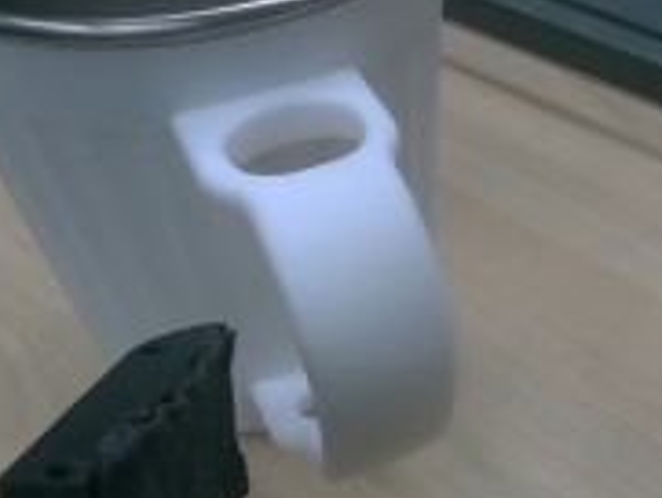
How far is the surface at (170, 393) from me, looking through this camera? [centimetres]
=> 8.0cm
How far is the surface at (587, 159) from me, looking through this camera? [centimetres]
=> 23.5cm
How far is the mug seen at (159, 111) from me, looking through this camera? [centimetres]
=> 11.4cm
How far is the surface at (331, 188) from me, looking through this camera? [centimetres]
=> 10.0cm
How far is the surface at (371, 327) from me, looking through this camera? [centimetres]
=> 9.6cm
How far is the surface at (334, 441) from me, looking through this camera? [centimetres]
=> 10.3cm
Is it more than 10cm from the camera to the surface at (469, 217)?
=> yes
